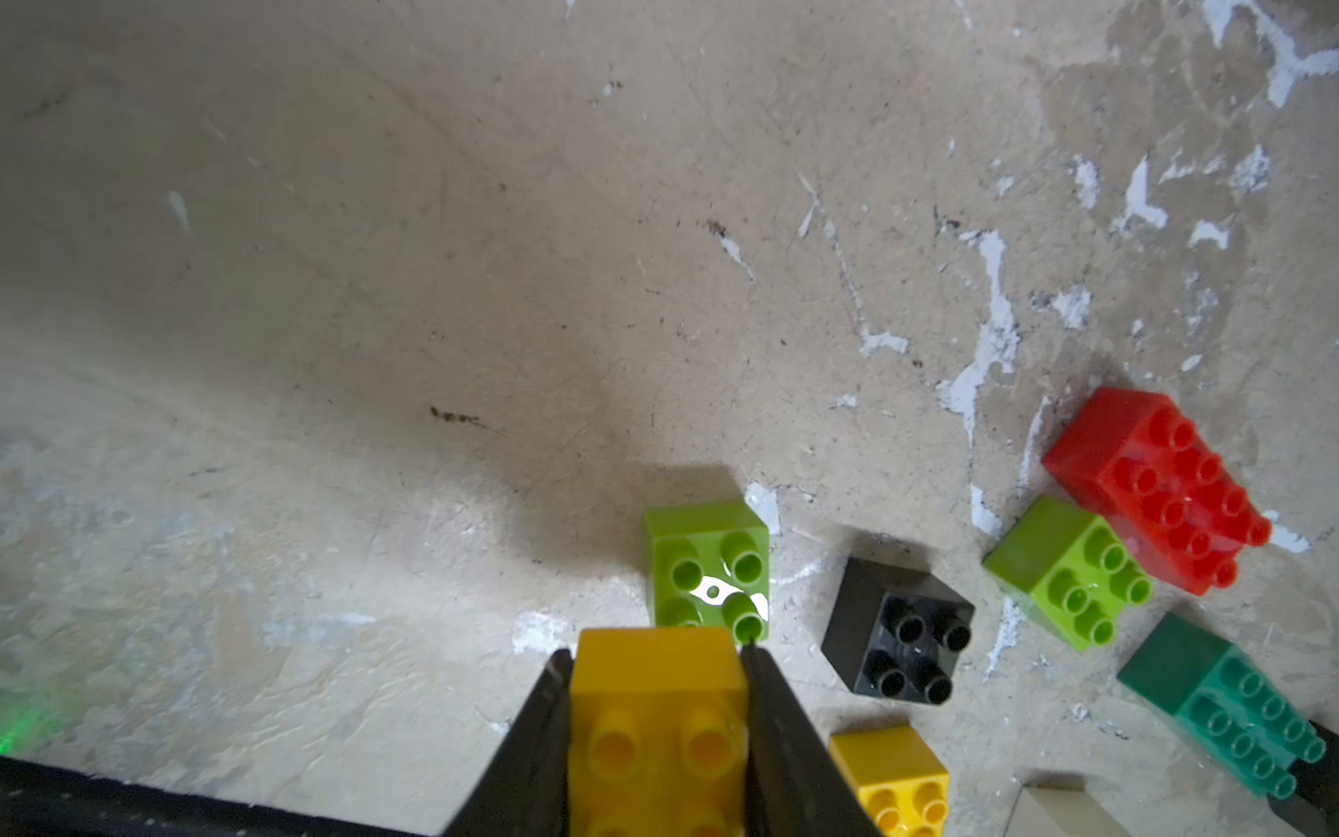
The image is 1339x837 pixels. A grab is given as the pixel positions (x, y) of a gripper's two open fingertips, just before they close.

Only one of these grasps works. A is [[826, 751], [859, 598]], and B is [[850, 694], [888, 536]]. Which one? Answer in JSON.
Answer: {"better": "B", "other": "finger_hits_object"}

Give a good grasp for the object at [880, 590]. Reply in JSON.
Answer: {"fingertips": [[806, 684], [965, 564]]}

